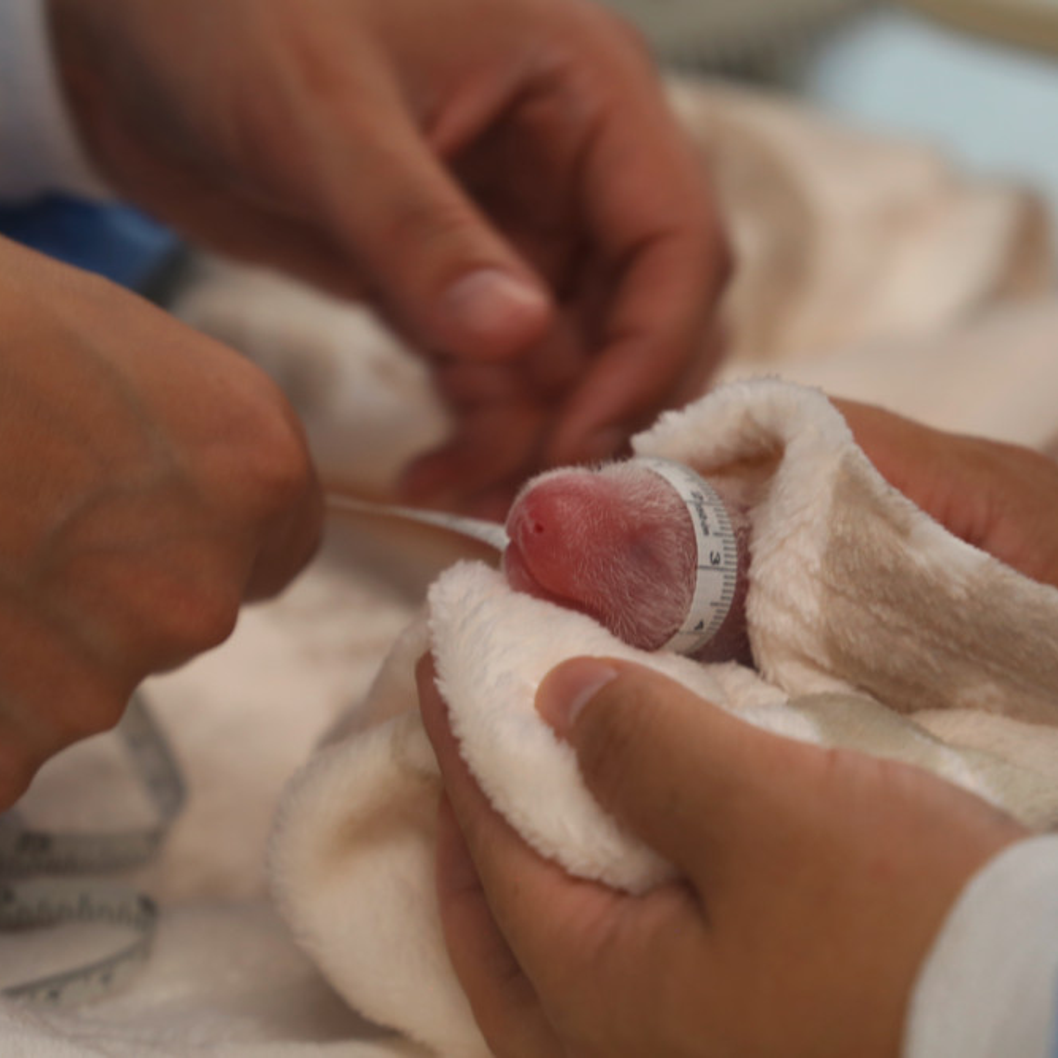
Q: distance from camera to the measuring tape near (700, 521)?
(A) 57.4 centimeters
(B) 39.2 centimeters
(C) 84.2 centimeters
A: B
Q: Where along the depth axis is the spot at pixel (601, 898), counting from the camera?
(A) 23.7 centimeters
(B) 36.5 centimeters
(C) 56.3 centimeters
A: B
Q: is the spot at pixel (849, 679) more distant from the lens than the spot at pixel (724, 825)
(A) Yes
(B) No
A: A
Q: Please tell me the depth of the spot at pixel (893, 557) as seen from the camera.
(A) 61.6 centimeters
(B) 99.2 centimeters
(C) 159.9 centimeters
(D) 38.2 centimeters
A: D
